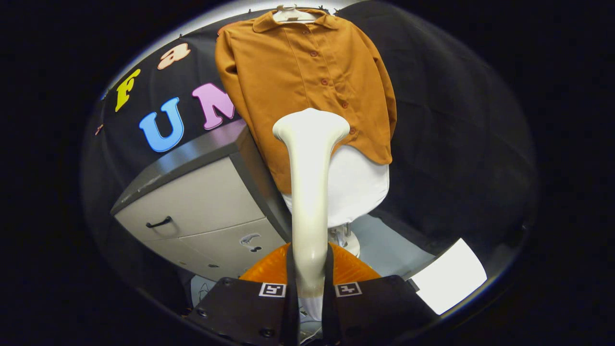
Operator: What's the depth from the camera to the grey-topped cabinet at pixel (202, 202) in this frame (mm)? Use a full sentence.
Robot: Looking through the camera, the grey-topped cabinet at pixel (202, 202) is about 228 millimetres away.
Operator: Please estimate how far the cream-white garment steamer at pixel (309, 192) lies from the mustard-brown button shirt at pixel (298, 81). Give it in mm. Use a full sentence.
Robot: Measured point to point, the cream-white garment steamer at pixel (309, 192) and the mustard-brown button shirt at pixel (298, 81) are 309 millimetres apart.
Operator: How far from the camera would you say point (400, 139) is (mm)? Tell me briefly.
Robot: The photo places point (400, 139) at a depth of 748 millimetres.
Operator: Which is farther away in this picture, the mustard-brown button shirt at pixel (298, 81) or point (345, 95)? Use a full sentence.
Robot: Measured from the camera, the farther of the mustard-brown button shirt at pixel (298, 81) and point (345, 95) is point (345, 95).
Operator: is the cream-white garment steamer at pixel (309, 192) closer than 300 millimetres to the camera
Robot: Yes
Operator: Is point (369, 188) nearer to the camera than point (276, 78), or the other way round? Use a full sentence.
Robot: For point (276, 78) versus point (369, 188), closer to the camera is point (276, 78).
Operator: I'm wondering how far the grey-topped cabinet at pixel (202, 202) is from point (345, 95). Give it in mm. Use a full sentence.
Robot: Between point (345, 95) and the grey-topped cabinet at pixel (202, 202), the distance is 414 millimetres.
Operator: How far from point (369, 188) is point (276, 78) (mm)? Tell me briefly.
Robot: Straight-line distance, point (276, 78) to point (369, 188): 461 millimetres.
